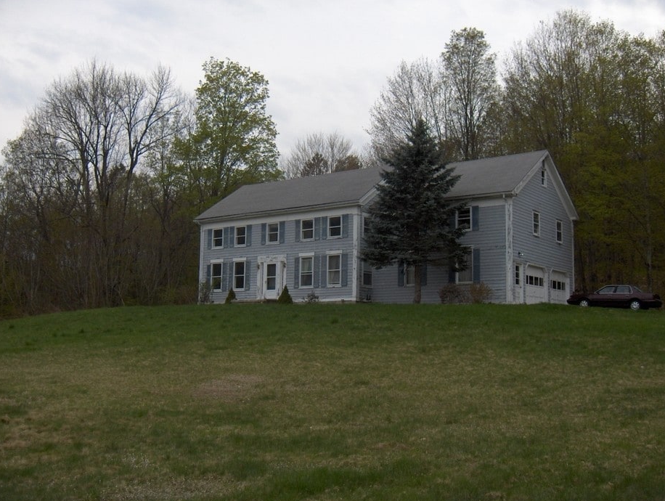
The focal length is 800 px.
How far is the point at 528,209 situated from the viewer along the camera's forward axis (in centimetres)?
3575

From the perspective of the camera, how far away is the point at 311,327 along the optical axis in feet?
86.5

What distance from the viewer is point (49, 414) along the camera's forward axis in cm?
1524

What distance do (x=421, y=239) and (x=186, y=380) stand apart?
16540 mm

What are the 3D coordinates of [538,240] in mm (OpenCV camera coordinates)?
(9369, -446, 36414)

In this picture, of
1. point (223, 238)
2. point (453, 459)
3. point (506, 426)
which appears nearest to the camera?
point (453, 459)

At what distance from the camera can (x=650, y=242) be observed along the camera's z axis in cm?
3648

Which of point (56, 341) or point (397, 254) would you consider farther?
point (397, 254)

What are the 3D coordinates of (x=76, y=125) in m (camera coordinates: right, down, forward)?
(-15.67, -7.67, 48.94)

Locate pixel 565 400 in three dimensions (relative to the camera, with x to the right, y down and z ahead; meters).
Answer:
(4.50, 2.90, 15.47)

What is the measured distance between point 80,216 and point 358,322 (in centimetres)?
2705

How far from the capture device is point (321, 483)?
10373mm

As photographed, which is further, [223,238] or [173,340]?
[223,238]

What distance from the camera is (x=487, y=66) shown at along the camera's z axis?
51.7 metres

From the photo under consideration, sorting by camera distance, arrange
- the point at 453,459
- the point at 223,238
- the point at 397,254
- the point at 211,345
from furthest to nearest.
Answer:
the point at 223,238, the point at 397,254, the point at 211,345, the point at 453,459

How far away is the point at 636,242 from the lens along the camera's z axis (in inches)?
1494

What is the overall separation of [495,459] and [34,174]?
4439cm

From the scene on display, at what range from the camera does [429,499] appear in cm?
958

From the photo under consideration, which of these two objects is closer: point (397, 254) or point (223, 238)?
point (397, 254)

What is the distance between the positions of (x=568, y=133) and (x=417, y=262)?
17.2m

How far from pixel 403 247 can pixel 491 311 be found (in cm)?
645

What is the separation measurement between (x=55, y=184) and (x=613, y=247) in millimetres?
32987

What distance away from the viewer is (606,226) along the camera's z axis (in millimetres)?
39979
